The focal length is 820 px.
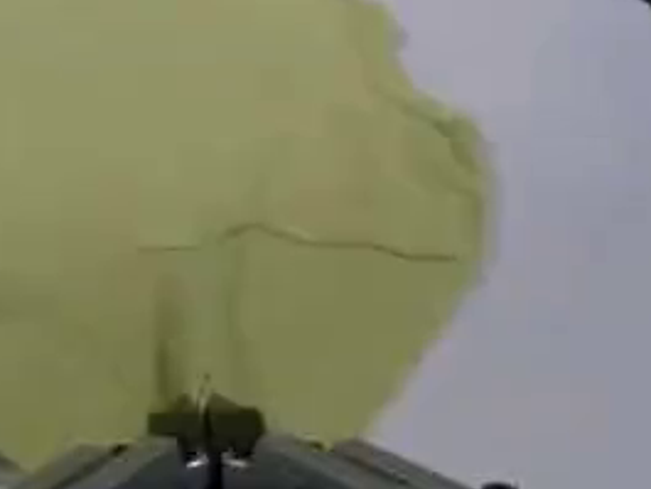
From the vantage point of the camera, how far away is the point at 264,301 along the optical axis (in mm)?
272

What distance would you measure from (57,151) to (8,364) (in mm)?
133

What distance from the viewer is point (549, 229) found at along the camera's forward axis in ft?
1.130

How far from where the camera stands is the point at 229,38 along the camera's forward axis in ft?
1.483

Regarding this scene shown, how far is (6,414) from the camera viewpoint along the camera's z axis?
21.2 cm

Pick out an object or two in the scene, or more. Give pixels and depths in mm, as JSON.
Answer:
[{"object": "T-shirt", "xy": [6, 129], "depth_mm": 343}]

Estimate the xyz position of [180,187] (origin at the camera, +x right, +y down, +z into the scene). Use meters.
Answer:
(-0.059, -0.023, 0.323)

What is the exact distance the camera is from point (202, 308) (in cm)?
26.2

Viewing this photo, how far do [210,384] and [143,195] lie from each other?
10.5cm

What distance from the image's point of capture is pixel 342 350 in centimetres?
26.3

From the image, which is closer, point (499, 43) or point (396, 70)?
point (396, 70)

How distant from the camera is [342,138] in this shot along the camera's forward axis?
0.374 meters

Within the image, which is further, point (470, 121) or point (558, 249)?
point (470, 121)

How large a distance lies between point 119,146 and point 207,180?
46 mm

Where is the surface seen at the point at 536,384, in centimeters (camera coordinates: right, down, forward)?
(6.4, 4.3, 26.6)

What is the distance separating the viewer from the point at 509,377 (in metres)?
0.267

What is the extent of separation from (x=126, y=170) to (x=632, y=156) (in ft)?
0.781
